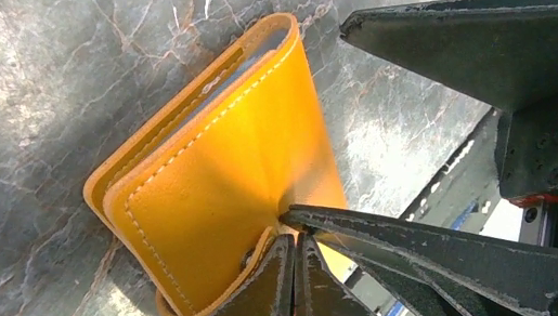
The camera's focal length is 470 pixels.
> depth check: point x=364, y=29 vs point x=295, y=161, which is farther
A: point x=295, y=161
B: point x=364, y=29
B
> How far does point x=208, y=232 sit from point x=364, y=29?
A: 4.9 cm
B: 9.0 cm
B
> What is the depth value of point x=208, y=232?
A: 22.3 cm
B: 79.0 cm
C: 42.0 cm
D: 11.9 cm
D
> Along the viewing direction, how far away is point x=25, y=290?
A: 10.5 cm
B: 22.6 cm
A
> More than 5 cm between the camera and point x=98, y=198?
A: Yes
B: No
A
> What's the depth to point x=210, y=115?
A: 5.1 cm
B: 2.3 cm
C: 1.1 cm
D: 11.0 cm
D
